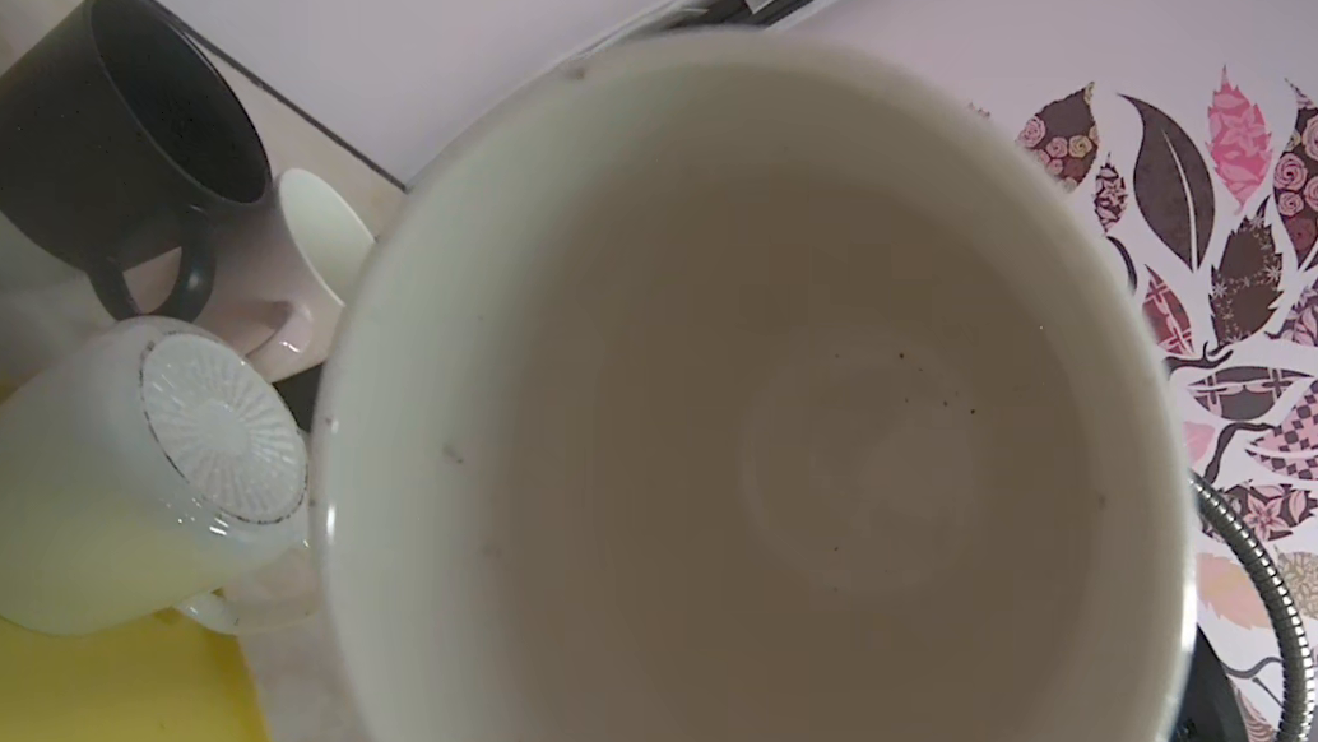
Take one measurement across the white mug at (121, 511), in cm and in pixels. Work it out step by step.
Physical span ≈ 9.8 cm
Opposite edges: (119, 324), (123, 620)
Span in pixels = √((123 − 119)² + (620 − 324)²) = 296 px
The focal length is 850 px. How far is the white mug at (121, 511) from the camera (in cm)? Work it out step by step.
Distance from the camera = focal length × physical span ÷ span in pixels = 850 × 9.8 ÷ 296 = 28.1 cm
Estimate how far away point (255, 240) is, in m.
0.390
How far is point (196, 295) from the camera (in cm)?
34.8
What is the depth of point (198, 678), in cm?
36.5
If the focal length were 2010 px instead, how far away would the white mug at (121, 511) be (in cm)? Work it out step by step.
Distance from the camera = focal length × physical span ÷ span in pixels = 2010 × 9.8 ÷ 296 = 66.5 cm
